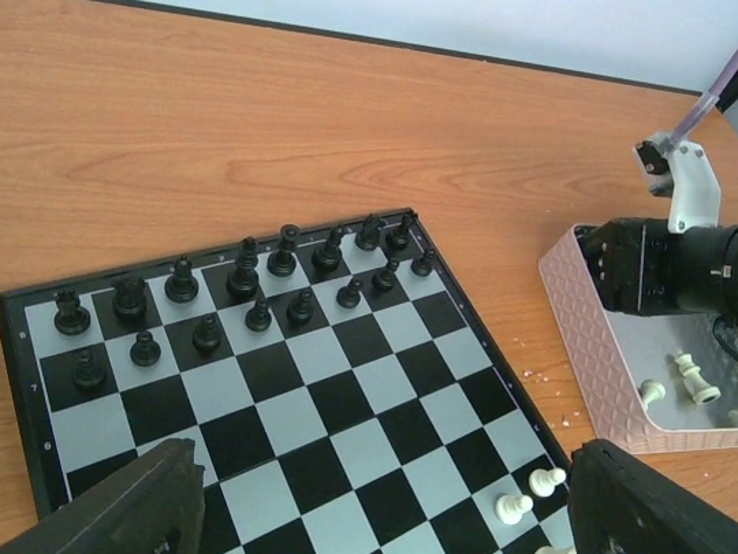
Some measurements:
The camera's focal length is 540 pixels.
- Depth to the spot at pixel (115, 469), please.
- 26.0 centimetres
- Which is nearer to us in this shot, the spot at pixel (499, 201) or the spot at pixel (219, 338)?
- The spot at pixel (219, 338)
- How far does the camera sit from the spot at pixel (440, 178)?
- 47.9 centimetres
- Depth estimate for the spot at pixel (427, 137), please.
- 50.5 centimetres
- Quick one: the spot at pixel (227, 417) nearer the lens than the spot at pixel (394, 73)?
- Yep
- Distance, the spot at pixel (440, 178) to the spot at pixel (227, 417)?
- 28.7 centimetres
